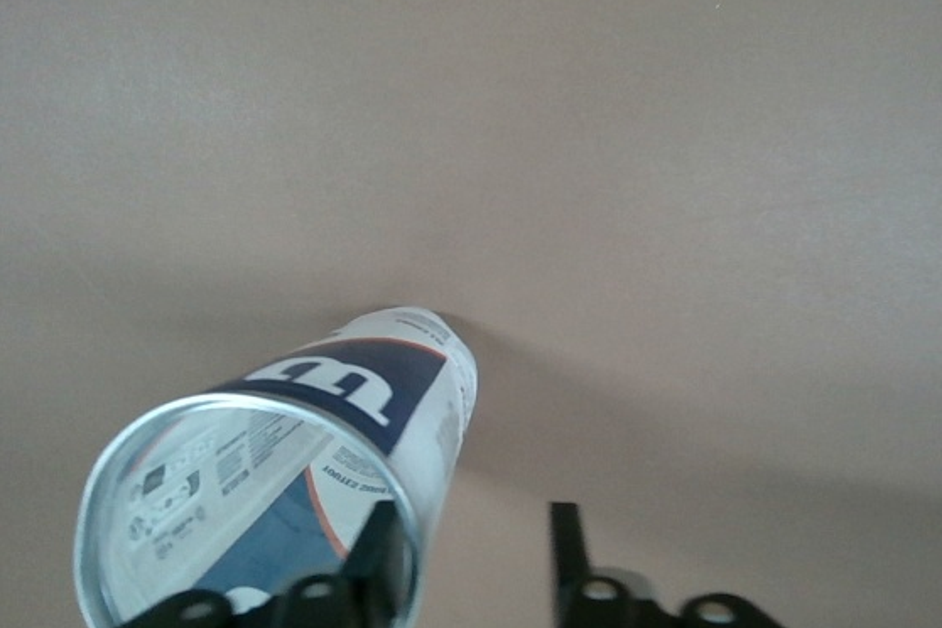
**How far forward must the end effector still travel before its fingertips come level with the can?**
4cm.

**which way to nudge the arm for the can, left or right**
Left.

